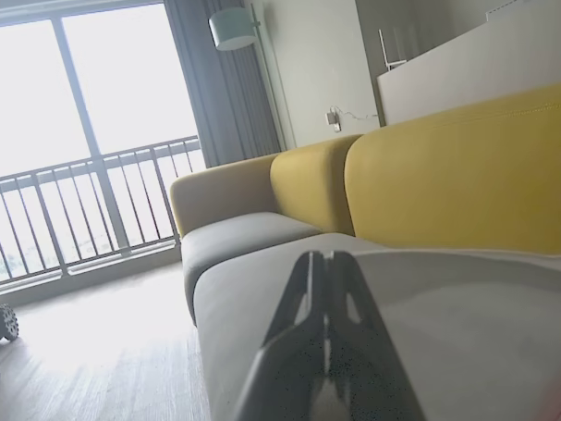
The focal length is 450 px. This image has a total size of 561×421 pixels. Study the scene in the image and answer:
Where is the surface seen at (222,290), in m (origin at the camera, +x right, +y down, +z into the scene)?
(-0.146, 0.204, 1.179)

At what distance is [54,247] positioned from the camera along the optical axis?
354.7 cm

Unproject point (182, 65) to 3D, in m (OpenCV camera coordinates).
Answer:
(-0.765, -1.144, 3.589)

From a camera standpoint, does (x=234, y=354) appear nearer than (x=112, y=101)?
Yes

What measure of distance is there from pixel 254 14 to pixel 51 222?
219.1 cm

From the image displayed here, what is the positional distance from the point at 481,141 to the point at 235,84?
9.834 feet

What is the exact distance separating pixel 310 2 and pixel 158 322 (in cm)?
178.4

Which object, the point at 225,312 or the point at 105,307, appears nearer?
the point at 225,312

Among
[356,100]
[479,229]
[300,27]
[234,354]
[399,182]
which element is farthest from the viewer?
[300,27]

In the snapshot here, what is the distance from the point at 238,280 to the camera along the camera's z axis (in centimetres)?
120.5

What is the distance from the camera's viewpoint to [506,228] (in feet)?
2.75

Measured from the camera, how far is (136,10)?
3550 mm

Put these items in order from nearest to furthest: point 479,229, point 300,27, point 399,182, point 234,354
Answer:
1. point 234,354
2. point 479,229
3. point 399,182
4. point 300,27

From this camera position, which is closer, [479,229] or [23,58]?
[479,229]

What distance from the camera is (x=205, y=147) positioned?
3.65 m

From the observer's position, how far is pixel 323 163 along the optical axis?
1.81 meters

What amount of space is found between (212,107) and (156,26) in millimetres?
771

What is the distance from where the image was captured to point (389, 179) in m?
1.30

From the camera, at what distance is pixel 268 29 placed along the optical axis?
10.456ft

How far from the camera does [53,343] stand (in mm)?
2363

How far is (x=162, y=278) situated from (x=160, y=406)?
1.76 meters

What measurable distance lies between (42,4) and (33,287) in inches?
78.69

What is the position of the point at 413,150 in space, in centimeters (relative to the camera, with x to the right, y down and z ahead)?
(34.0, -15.4, 112.7)
